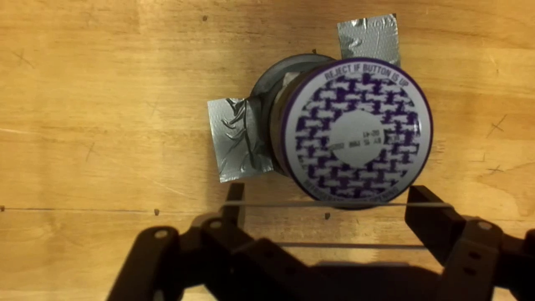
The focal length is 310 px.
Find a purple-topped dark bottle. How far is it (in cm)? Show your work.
Position in the image: (352, 124)
Edges: (350, 201), (351, 58)
Size in the image = √((351 − 350)² + (201 − 58)²) = 143 px
Physical size ≈ 6.4 cm
Distance from the camera = focal length × physical size / size in the image = 310 × 6.4 / 143 = 13.9 cm
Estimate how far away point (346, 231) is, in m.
0.28
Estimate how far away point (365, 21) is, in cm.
24.8
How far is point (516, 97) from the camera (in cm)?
26.2
